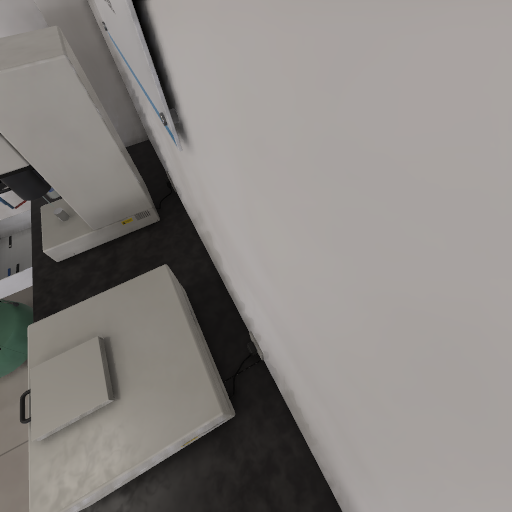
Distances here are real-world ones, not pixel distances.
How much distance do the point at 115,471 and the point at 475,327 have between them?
779 mm

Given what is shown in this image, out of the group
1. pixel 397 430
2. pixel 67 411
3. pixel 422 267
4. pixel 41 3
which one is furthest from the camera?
pixel 41 3

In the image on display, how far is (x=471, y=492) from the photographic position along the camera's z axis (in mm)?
100

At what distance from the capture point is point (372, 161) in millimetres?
73

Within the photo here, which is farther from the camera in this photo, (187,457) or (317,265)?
(187,457)

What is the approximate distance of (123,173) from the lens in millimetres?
1009

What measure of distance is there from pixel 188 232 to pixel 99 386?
29.22 inches

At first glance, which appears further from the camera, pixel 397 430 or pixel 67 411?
pixel 67 411

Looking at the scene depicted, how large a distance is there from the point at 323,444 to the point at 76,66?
47.49 inches

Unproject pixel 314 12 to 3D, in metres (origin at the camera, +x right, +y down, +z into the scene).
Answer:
(0.016, -0.067, 0.069)

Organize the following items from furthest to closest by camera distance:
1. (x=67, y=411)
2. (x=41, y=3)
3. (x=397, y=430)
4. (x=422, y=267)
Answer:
(x=41, y=3), (x=67, y=411), (x=397, y=430), (x=422, y=267)

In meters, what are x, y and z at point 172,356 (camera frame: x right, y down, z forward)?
(-0.231, 0.278, 0.696)

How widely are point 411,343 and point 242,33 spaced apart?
5.59 inches

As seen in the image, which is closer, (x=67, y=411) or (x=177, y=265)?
(x=67, y=411)

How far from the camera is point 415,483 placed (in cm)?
14.7

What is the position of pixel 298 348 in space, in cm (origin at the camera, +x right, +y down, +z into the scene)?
(4.7, 10.2, 27.9)

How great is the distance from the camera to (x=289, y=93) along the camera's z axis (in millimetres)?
95

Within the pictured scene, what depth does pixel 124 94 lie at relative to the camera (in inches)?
57.64

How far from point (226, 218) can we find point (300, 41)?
26.2 centimetres

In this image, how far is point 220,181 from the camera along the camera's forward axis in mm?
269

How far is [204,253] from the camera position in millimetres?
1155

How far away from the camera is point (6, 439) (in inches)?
60.29

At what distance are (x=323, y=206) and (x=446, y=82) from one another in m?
0.061
